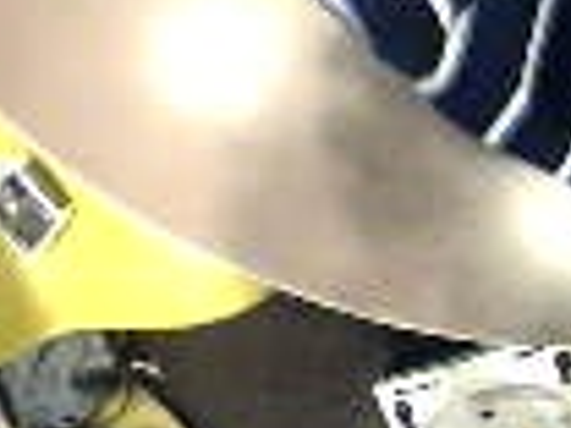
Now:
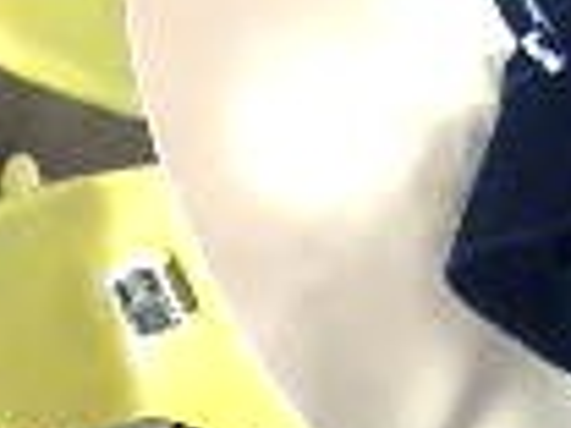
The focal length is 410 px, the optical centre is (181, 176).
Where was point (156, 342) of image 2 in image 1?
[47, 252]
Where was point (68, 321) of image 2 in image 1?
out of view
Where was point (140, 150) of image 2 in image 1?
hidden
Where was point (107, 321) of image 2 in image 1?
out of view
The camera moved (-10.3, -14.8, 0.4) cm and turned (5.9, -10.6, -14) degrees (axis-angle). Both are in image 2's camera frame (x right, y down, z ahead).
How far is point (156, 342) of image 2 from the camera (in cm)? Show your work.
In image 1: (47, 252)
Lens distortion: too large to triangulate
Estimated depth ≈ 74.7 cm
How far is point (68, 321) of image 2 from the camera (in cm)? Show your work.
In image 1: out of view, so can't triangulate
Estimated depth ≈ 74.4 cm
